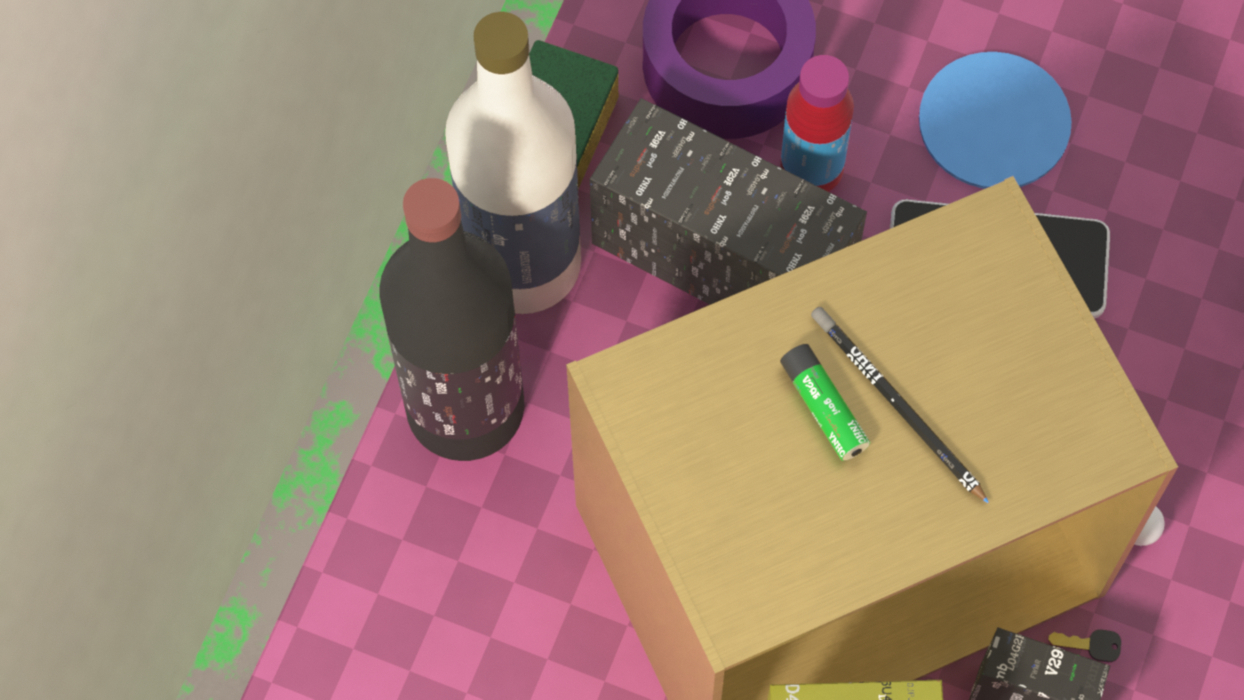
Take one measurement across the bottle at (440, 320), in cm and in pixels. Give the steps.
Physical size ~ 7.3 cm
Opposite edges: (387, 331), (513, 306)
Size in the image = sqrt((513 - 387)**2 + (331 - 306)**2) = 128 px
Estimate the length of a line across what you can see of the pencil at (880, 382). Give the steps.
Physical size ~ 14.1 cm
Opposite edges: (814, 309), (987, 501)
Size in the image = sqrt((987 - 814)**2 + (501 - 309)**2) = 258 px
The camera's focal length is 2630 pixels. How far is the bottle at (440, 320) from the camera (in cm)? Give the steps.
Depth = focal length * physical size / size in the image = 2630 * 7.3 / 128 = 150.0 cm
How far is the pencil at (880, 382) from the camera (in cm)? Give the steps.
Depth = focal length * physical size / size in the image = 2630 * 14.1 / 258 = 143.7 cm
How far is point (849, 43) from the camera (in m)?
1.777
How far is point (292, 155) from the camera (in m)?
2.047
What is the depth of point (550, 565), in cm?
163.9
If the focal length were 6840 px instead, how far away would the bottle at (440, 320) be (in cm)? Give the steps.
Depth = focal length * physical size / size in the image = 6840 * 7.3 / 128 = 390.1 cm
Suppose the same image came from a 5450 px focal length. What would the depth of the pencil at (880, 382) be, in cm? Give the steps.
Depth = focal length * physical size / size in the image = 5450 * 14.1 / 258 = 297.8 cm
